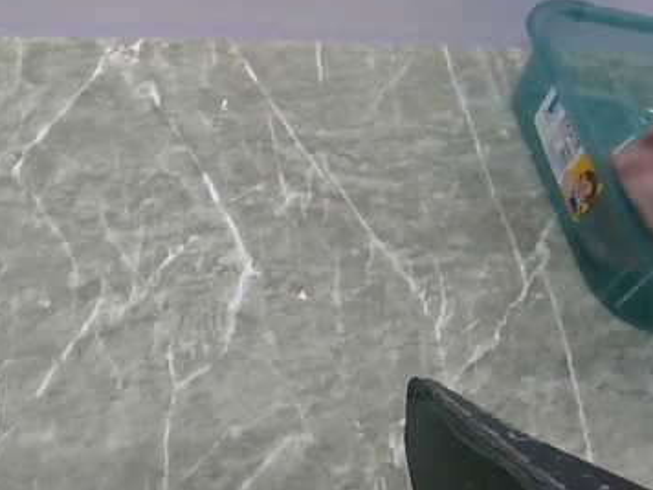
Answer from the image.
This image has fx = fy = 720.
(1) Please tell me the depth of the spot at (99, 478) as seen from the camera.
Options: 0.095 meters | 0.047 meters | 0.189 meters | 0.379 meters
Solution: 0.379 meters
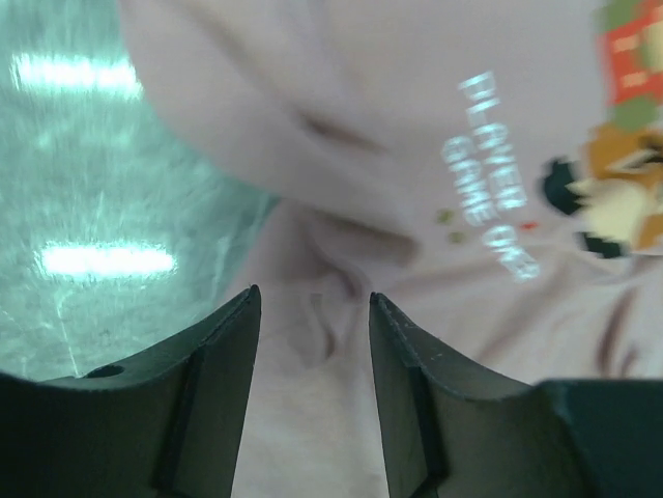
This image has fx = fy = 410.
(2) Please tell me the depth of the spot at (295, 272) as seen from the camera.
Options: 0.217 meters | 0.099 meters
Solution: 0.217 meters
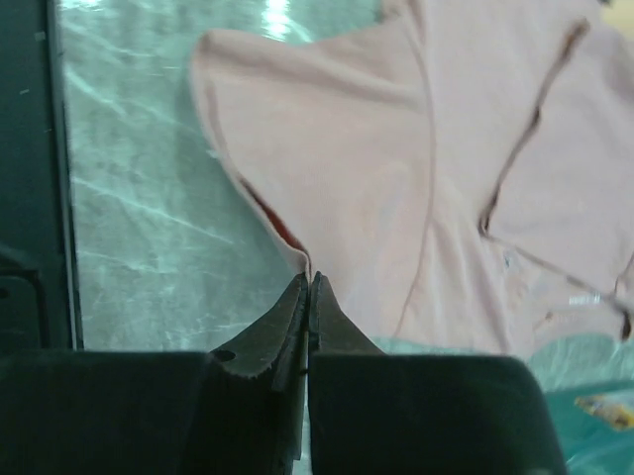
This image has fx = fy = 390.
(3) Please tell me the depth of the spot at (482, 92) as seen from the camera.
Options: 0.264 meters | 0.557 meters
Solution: 0.264 meters
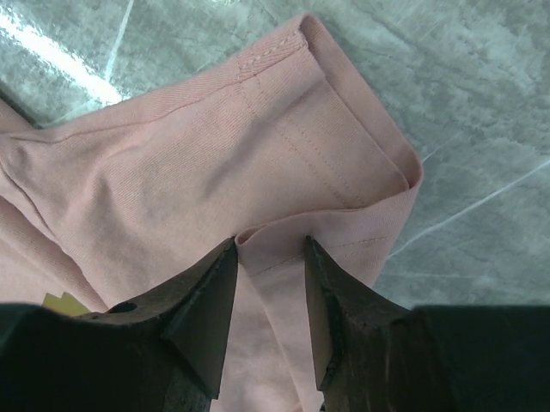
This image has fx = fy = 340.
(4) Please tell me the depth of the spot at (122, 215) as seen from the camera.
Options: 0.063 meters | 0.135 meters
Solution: 0.135 meters
